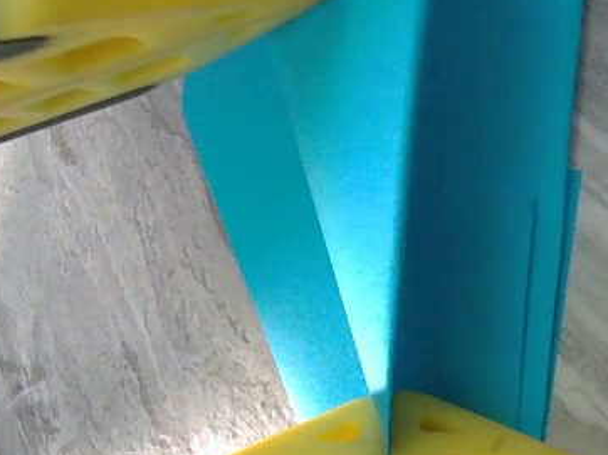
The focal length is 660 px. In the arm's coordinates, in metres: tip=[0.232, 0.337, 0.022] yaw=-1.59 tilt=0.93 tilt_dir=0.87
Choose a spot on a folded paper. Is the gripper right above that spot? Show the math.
Folded paper: at (489, 96)
Where the gripper would land: (420, 419)
Gap right in the image ~ 0.020 m
Gap up in the image ~ 0.044 m
Image right, in the arm's axes = (cos(yaw), sin(yaw)) = (cos(-1.59), sin(-1.59)) = (-0.019, -1.000)
Image up, in the arm's axes = (-sin(yaw), cos(yaw)) = (1.000, -0.019)
Move = gap right * image right + gap up * image up = 0.020 * (-0.019, -1.000) + 0.044 * (1.000, -0.019) = (0.044, -0.021) m
Goal = tip + move = (0.232, 0.337) + (0.044, -0.021) = (0.276, 0.316) m
Length of the move = sqrt(0.044**2 + (-0.021)**2) = 0.049 m
Lined up (within 0.02 m)? 0.049 >= 0.02, so no
